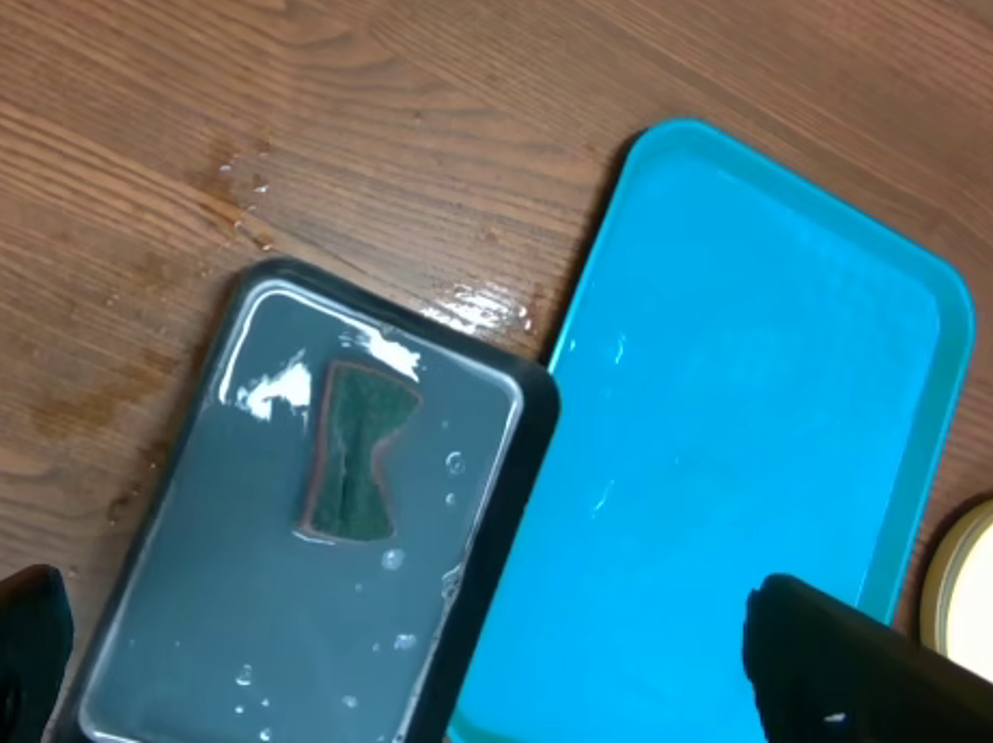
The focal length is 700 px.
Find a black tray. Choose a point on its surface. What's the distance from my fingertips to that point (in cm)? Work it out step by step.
Where the fingertips would meet: at (402, 605), depth ~ 9.5 cm
Black tray: at (182, 507), depth ~ 36.6 cm
Ahead = object depth - fingertip depth = 36.6 - 9.5 = 27.1 cm
Right of the fingertips ~ -11.8 cm
Down from the fingertips ~ 4.5 cm
Total distance = sqrt(ahead**2 + right**2 + down**2) = sqrt(27.1**2 + (-11.8)**2 + 4.5**2) = 29.9 cm
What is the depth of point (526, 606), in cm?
41.8
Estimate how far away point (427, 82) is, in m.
0.412
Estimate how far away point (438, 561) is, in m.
0.401
